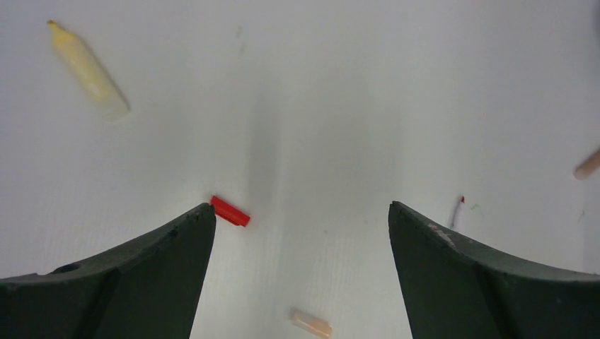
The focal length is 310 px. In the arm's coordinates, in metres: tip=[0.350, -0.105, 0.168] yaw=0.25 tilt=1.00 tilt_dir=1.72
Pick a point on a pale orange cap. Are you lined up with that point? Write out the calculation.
Pale orange cap: at (311, 323)
Going straight down, the gripper lands at: (279, 206)
Offset right in the image ≈ 0.031 m
Offset up in the image ≈ -0.113 m
Image right, in the arm's axes = (cos(yaw), sin(yaw)) = (cos(0.25), sin(0.25)) = (0.969, 0.247)
Image up, in the arm's axes = (-sin(yaw), cos(yaw)) = (-0.247, 0.969)
Move = offset right * image right + offset up * image up = 0.031 * (0.969, 0.247) + (-0.113) * (-0.247, 0.969) = (0.058, -0.102) m
Target = tip + move = (0.350, -0.105) + (0.058, -0.102) = (0.408, -0.207) m
Length of the move = sqrt(0.058^2 + (-0.102)^2) = 0.117 m
Lined up (within 0.02 m)? 0.117 >= 0.02, so no
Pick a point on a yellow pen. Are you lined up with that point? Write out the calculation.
Yellow pen: at (89, 70)
Going straight down, the gripper lands at: (279, 206)
Offset right in the image ≈ -0.173 m
Offset up in the image ≈ 0.124 m
Image right, in the arm's axes = (cos(yaw), sin(yaw)) = (cos(0.25), sin(0.25)) = (0.969, 0.247)
Image up, in the arm's axes = (-sin(yaw), cos(yaw)) = (-0.247, 0.969)
Move = offset right * image right + offset up * image up = -0.173 * (0.969, 0.247) + 0.124 * (-0.247, 0.969) = (-0.198, 0.077) m
Target = tip + move = (0.350, -0.105) + (-0.198, 0.077) = (0.152, -0.028) m
Length of the move = sqrt((-0.198)^2 + 0.077^2) = 0.212 m
Lined up (within 0.02 m)? 0.212 >= 0.02, so no
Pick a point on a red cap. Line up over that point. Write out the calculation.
Red cap: at (230, 211)
Going straight down, the gripper lands at: (279, 206)
Offset right in the image ≈ -0.047 m
Offset up in the image ≈ -0.003 m
Image right, in the arm's axes = (cos(yaw), sin(yaw)) = (cos(0.25), sin(0.25)) = (0.969, 0.247)
Image up, in the arm's axes = (-sin(yaw), cos(yaw)) = (-0.247, 0.969)
Move = offset right * image right + offset up * image up = -0.047 * (0.969, 0.247) + (-0.003) * (-0.247, 0.969) = (-0.045, -0.015) m
Target = tip + move = (0.350, -0.105) + (-0.045, -0.015) = (0.305, -0.120) m
Length of the move = sqrt((-0.045)^2 + (-0.015)^2) = 0.047 m
Lined up to begin with (within 0.02 m)? 0.047 >= 0.02, so no
